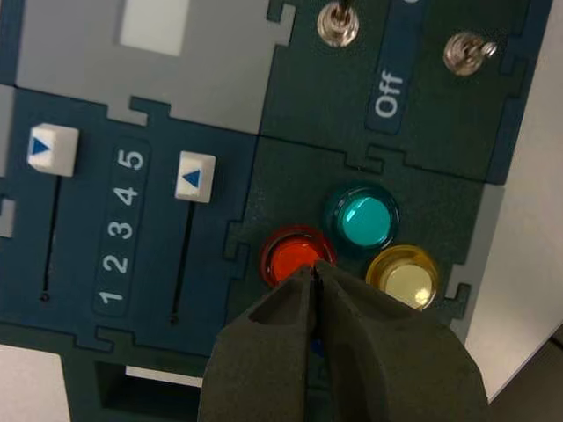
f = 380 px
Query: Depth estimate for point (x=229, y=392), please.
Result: approximately 0.065m
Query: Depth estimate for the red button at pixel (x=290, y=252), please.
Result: approximately 0.155m
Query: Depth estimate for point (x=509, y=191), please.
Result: approximately 0.245m
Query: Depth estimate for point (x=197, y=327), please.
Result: approximately 0.165m
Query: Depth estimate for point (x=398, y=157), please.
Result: approximately 0.159m
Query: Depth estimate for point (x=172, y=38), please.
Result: approximately 0.152m
